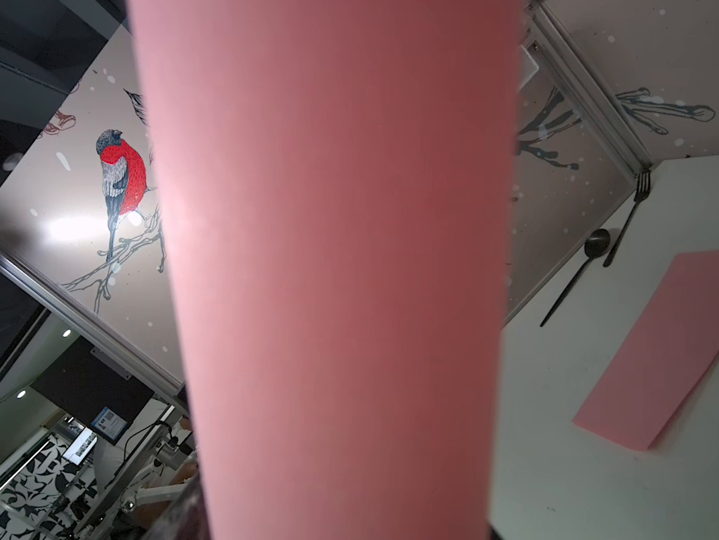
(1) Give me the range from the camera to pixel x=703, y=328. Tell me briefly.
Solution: 0.503 meters from the camera.
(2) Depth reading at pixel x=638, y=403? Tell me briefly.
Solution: Looks like 0.493 meters.
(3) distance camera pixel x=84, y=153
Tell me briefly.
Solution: Around 0.640 meters.
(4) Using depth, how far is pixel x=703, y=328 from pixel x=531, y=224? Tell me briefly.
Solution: roughly 0.377 meters
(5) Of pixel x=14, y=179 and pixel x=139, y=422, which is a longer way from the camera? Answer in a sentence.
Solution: Pixel x=139, y=422, it's more distant.
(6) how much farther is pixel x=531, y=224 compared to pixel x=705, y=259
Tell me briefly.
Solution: Estimated 0.271 meters.
